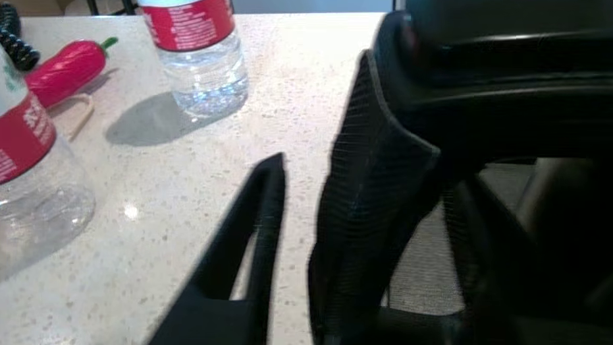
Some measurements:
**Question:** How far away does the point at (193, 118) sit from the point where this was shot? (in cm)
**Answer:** 36.3 centimetres, roughly.

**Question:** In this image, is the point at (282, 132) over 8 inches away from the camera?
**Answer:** yes

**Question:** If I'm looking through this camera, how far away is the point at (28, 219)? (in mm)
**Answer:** 265 millimetres or so.

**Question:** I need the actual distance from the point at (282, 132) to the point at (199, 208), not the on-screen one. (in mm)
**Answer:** About 91 millimetres, straight-line.

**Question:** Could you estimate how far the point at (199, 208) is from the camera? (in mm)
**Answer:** Roughly 292 millimetres from the viewpoint.

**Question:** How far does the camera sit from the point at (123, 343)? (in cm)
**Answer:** The depth is 22.7 centimetres.

